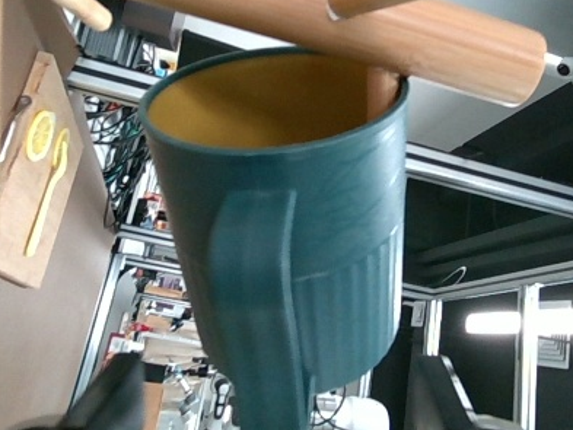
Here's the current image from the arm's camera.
For the cutting board versus the cup, closer to the camera is the cup.
End to end, the cup spans about 10.8cm.
A gripper closing on the cup needs an opening of about 6.5cm.
